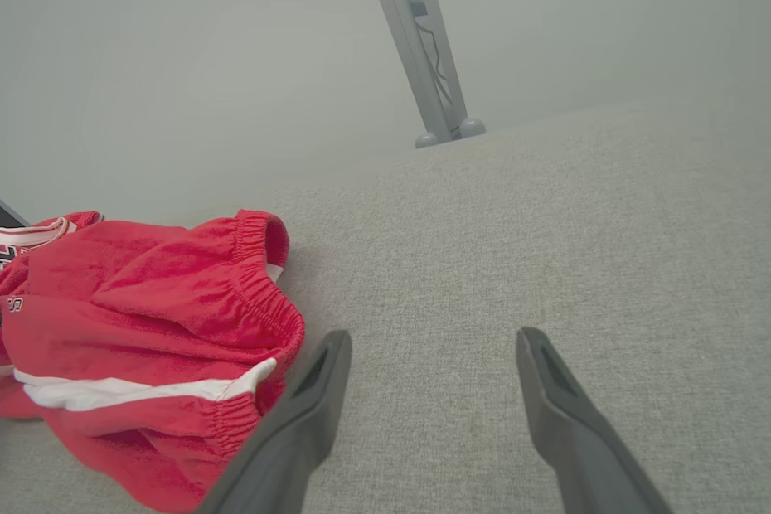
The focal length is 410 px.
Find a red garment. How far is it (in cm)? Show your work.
Pixel: (153, 323)
Opposite edges: (79, 458), (213, 220)
Size in the image = √((213 - 79)² + (458 - 220)²) = 273 px
Real size ≈ 14.1 cm
Distance = focal length × real size / size in the image = 410 × 14.1 / 273 = 21.2 cm
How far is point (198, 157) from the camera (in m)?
0.738
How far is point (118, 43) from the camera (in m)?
0.597
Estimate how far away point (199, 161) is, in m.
0.743
